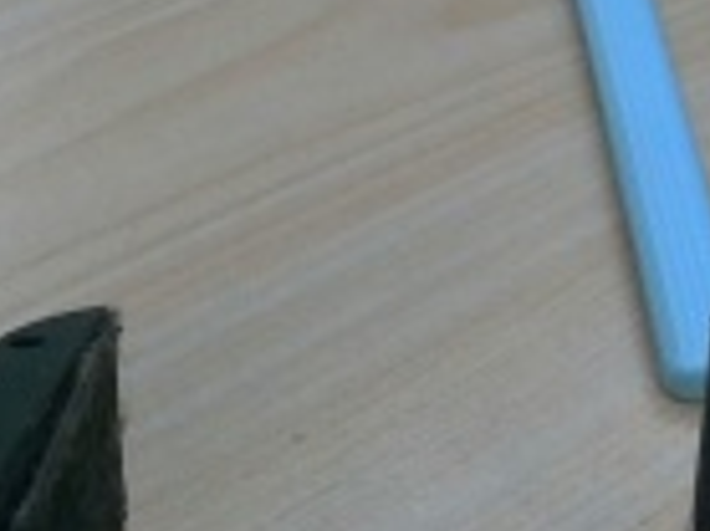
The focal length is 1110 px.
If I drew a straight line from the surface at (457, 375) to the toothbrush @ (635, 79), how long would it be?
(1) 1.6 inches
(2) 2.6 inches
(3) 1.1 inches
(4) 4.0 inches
(2) 2.6 inches
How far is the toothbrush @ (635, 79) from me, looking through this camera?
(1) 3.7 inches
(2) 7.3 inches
(2) 7.3 inches
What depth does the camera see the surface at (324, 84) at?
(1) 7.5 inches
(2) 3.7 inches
(1) 7.5 inches
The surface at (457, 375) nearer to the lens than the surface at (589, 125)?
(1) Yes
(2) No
(1) Yes
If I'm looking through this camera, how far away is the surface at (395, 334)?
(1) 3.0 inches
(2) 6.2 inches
(2) 6.2 inches
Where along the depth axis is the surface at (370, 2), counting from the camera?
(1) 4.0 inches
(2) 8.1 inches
(2) 8.1 inches
